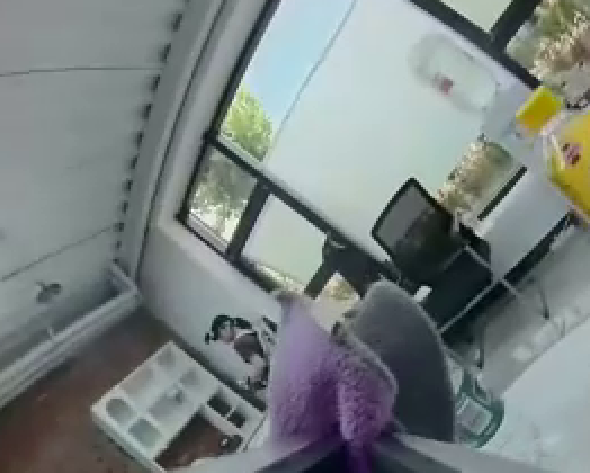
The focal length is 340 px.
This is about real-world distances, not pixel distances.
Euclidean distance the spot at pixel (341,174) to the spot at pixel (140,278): 8.3 ft
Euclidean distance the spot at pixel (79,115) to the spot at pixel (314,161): 5.6 ft
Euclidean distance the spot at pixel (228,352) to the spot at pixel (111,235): 5.5 ft
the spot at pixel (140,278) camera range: 12.1 ft
